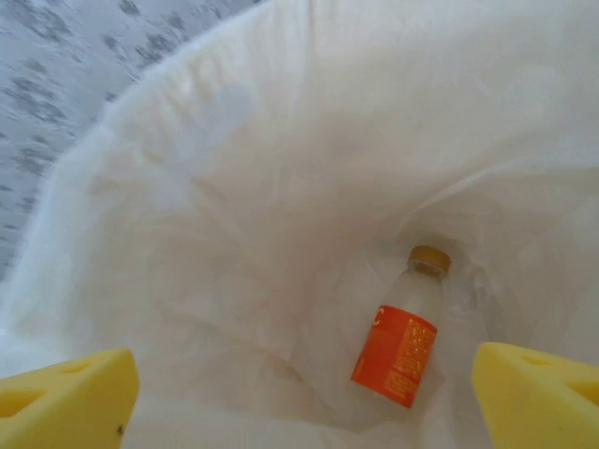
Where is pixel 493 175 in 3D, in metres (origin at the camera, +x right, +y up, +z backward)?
(0.132, 0.034, -0.248)

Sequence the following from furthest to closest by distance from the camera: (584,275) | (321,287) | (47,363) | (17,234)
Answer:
(17,234), (321,287), (584,275), (47,363)

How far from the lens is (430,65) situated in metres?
0.216

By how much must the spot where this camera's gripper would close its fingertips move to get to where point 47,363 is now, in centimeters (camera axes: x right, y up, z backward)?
(-8.2, -0.9, -2.2)

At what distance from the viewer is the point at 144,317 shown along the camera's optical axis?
0.171 meters

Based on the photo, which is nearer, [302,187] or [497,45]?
[497,45]

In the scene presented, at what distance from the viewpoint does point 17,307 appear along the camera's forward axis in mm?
119

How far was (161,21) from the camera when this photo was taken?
267 millimetres

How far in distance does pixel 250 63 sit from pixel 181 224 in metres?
0.097

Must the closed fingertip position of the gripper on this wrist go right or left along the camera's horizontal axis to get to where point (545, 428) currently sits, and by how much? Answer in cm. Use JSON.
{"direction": "right", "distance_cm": 4.5}

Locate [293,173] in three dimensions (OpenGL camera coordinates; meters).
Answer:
(-0.005, 0.038, -0.272)

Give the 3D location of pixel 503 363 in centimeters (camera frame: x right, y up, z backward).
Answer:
(4.5, -3.1, -8.1)

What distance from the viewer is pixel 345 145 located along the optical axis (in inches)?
10.59

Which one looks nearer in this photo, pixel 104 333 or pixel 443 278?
pixel 104 333

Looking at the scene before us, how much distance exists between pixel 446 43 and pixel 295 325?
0.282m

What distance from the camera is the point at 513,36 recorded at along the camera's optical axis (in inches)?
7.21

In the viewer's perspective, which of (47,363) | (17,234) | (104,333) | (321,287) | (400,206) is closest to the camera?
(47,363)

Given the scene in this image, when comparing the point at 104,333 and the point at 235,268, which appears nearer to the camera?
the point at 104,333

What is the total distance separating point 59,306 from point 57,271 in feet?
0.042

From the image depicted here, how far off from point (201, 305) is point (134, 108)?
4.72 inches

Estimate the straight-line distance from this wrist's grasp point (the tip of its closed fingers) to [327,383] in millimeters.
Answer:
300

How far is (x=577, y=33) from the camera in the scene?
0.164m

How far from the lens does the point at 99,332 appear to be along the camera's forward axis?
0.445 ft

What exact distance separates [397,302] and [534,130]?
191mm

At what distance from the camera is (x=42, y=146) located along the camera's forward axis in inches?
13.71

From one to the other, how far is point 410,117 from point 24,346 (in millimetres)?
240

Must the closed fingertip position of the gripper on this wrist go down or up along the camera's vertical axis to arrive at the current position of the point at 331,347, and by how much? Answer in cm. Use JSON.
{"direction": "down", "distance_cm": 9.1}
